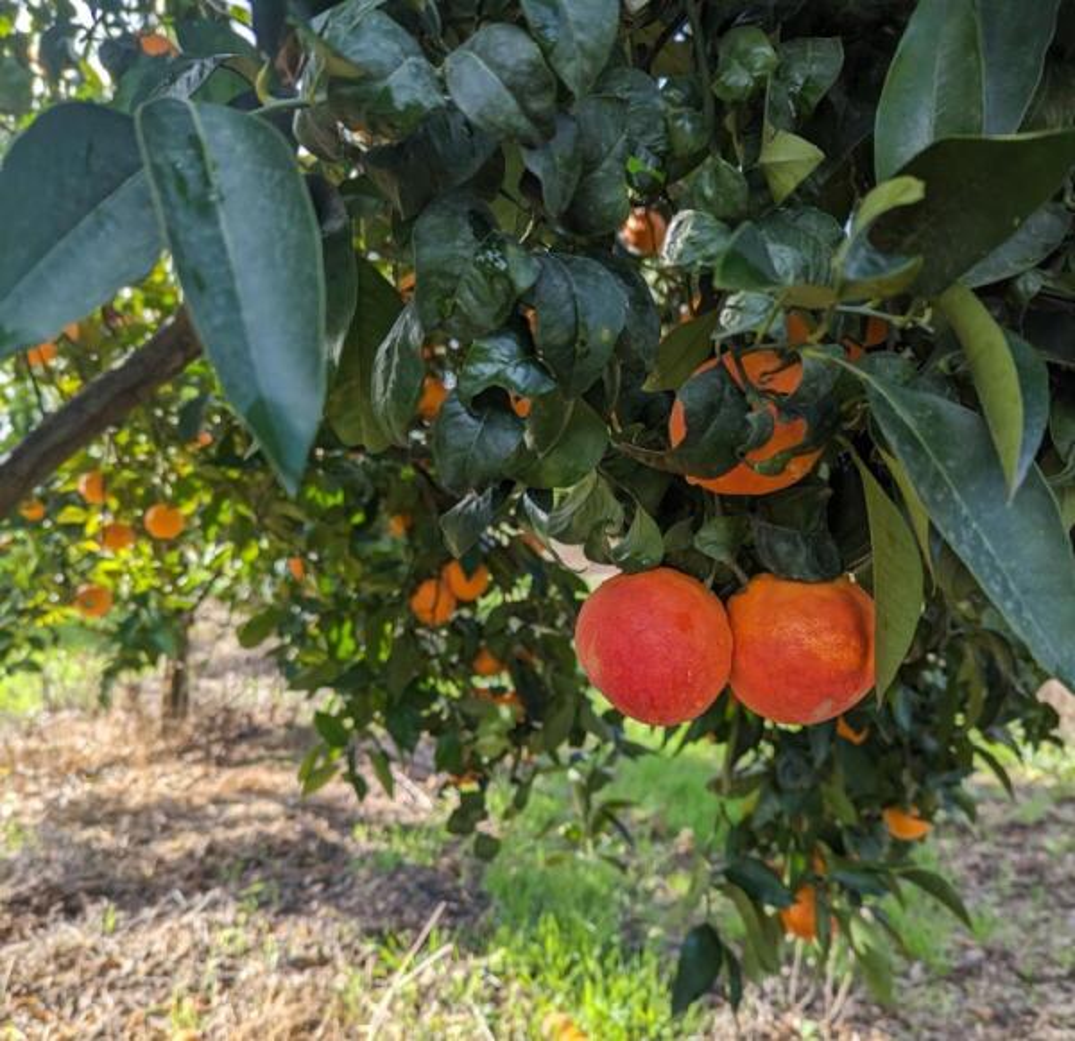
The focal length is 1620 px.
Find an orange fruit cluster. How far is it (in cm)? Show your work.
Pixel: (726, 647)
Edge pixels: (576, 644), (873, 651)
Apparent size = sqrt((873 - 576)^2 + (651 - 644)^2) = 297 px
Actual size ≈ 12.9 cm
Depth = focal length * actual size / apparent size = 1620 * 12.9 / 297 = 70.4 cm
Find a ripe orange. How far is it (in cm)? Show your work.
Pixel: (654, 645)
Edge pixels: (595, 590), (715, 699)
Apparent size = sqrt((715 - 595)^2 + (699 - 590)^2) = 162 px
Actual size ≈ 7.1 cm
Depth = focal length * actual size / apparent size = 1620 * 7.1 / 162 = 71.0 cm
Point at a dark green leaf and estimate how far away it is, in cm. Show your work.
Pixel: (246, 264)
Edge pixels: (196, 106), (296, 486)
Apparent size = sqrt((296 - 196)^2 + (486 - 106)^2) = 393 px
Actual size ≈ 11.9 cm
Depth = focal length * actual size / apparent size = 1620 * 11.9 / 393 = 49.1 cm
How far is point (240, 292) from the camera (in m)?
0.487
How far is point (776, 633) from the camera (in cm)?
69.9
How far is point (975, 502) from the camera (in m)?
0.556
